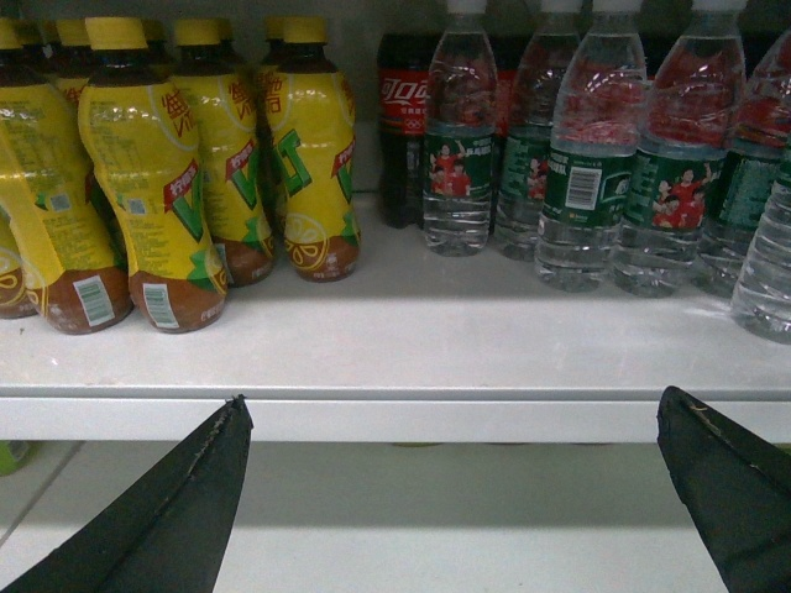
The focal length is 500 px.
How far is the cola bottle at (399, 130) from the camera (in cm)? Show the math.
Physical size ≈ 19.0 cm
Endpoints: (389, 224), (410, 29)
Apparent size = √((410 - 389)² + (224 - 29)²) = 196 px
Depth = focal length × physical size / apparent size = 500 × 19.0 / 196 = 48.5 cm
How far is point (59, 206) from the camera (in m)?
0.32
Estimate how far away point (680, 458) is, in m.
0.09
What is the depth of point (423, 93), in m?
0.46
